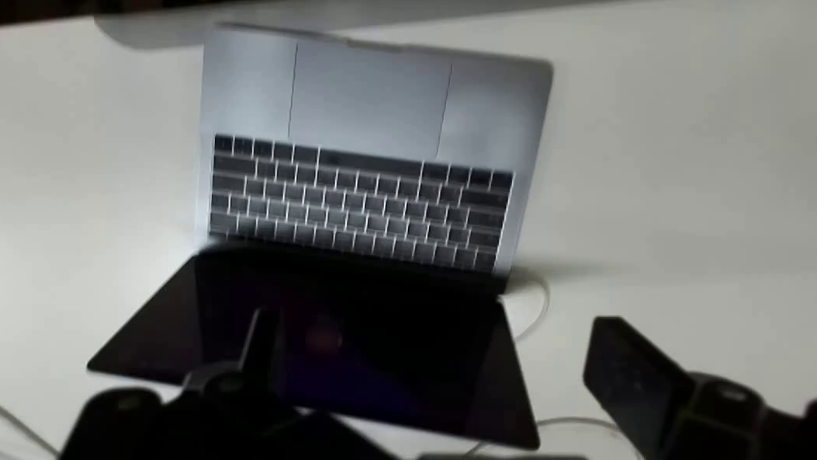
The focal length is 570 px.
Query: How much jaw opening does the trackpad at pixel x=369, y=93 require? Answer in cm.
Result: 8.7
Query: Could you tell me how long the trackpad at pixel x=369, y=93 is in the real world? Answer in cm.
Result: 13.4
